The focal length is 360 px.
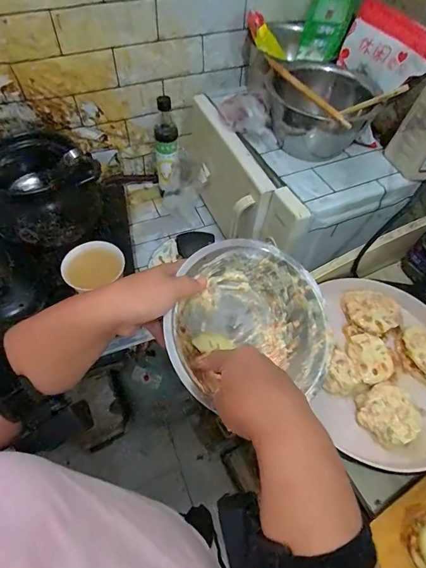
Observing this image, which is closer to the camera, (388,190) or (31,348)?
(31,348)

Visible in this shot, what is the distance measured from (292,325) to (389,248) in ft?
0.82

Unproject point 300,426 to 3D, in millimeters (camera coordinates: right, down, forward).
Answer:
(70, 113, 287)

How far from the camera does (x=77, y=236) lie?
26.27 inches

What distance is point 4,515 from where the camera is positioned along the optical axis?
0.806 ft

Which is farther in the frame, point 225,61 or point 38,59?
point 225,61

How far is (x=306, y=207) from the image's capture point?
61.8 centimetres

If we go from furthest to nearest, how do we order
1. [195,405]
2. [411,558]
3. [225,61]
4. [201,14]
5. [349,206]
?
[195,405], [225,61], [201,14], [349,206], [411,558]

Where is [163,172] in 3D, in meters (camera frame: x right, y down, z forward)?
(-0.128, -0.287, 0.927)

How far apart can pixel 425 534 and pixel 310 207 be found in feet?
1.54

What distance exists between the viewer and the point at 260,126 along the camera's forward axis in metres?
0.66

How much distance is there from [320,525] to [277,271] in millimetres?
289

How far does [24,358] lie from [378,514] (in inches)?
17.56

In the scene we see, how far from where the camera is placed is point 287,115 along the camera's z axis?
0.64 meters

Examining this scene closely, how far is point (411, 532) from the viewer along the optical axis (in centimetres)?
41.0

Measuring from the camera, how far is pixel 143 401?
95.0 cm

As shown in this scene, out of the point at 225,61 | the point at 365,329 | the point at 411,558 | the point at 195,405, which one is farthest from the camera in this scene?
the point at 195,405

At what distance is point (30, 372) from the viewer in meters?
0.33

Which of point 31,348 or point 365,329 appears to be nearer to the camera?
point 31,348

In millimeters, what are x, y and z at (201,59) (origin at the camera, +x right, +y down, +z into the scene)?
(-25, -499, 799)

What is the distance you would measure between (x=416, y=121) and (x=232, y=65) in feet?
1.42

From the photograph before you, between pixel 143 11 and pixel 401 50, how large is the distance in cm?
48.2

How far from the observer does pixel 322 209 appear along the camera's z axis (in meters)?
0.62
